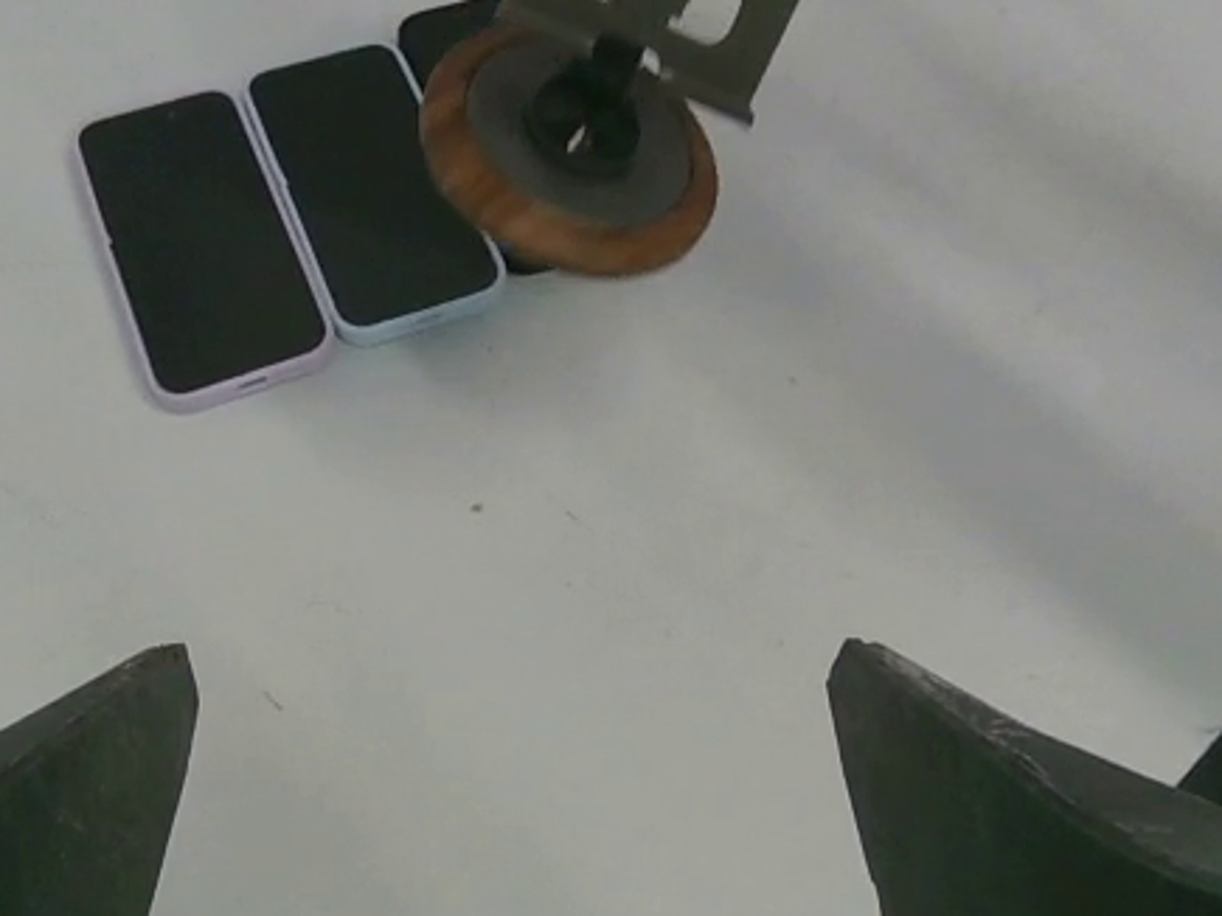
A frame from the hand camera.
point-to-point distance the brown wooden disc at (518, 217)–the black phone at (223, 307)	18 cm
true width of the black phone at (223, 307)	7 cm
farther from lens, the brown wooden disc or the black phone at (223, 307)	The black phone
